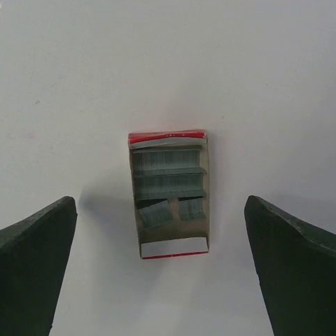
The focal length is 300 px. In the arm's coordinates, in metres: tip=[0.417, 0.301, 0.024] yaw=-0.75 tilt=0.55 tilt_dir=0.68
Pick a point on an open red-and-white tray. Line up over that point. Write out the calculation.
Open red-and-white tray: pixel (170, 203)
Spot straight below the gripper: (159, 199)
Error right in the image ≈ 0.006 m
Error up in the image ≈ -0.003 m
Image right, in the arm's axes = (cos(yaw), sin(yaw)) = (cos(-0.75), sin(-0.75)) = (0.732, -0.682)
Image up, in the arm's axes = (-sin(yaw), cos(yaw)) = (0.682, 0.732)
Move = error right × image right + error up × image up = 0.006 × (0.732, -0.682) + (-0.003) × (0.682, 0.732) = (0.002, -0.006) m
Goal = tip + move = (0.417, 0.301) + (0.002, -0.006) = (0.419, 0.295) m
Distance to move = √(0.002² + (-0.006)²) = 0.006 m
Lined up already (within 0.02 m)? 0.006 < 0.02, so yes
